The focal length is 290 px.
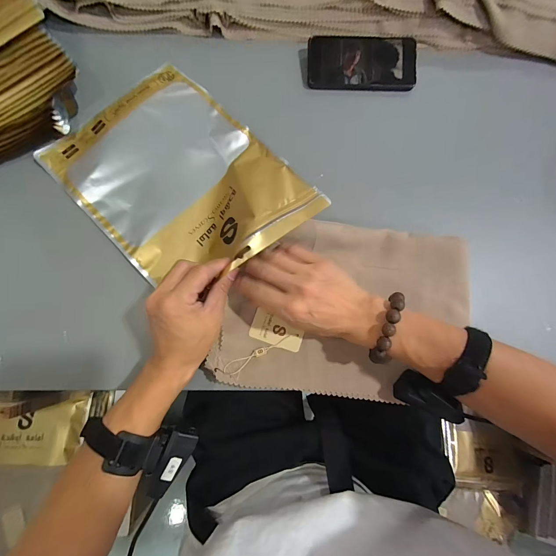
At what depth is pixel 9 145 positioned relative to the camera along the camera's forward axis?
1.325 ft

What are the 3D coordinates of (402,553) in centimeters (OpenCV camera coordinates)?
(11.7, 26.1, 27.4)

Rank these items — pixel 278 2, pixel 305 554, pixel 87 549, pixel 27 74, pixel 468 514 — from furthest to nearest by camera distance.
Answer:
1. pixel 468 514
2. pixel 278 2
3. pixel 27 74
4. pixel 305 554
5. pixel 87 549

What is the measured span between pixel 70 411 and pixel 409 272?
71.1 cm

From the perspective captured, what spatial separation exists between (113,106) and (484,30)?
577 millimetres

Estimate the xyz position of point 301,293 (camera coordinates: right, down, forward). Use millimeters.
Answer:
(23, 15, 289)

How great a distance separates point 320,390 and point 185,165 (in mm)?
357

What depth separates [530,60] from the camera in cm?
46.2

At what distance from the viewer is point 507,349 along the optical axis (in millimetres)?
270

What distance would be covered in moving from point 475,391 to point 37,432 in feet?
2.575

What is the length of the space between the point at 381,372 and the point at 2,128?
0.598 m

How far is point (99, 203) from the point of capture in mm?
402

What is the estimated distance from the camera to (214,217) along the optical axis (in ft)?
1.312

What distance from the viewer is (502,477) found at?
95.5 cm

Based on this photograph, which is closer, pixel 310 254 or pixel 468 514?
pixel 310 254

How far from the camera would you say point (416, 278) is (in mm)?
365

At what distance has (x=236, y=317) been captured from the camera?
0.360 metres

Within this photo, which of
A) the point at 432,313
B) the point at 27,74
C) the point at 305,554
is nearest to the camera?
the point at 305,554

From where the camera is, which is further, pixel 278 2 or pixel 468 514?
pixel 468 514

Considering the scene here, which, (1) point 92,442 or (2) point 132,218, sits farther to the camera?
(2) point 132,218

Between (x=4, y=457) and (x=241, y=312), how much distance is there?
2.074 feet

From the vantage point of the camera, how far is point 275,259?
1.024ft

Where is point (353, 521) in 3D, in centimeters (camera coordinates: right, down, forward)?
(8.1, 26.1, 30.9)
